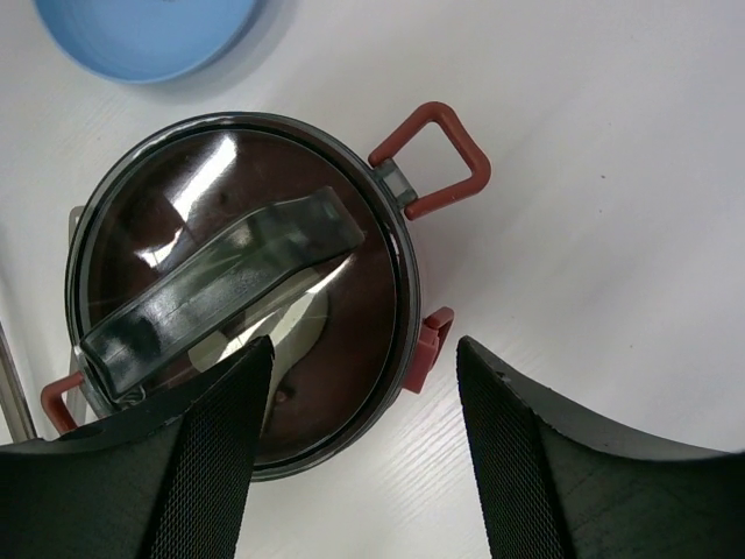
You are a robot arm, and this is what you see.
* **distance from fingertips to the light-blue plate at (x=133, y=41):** 356 mm.
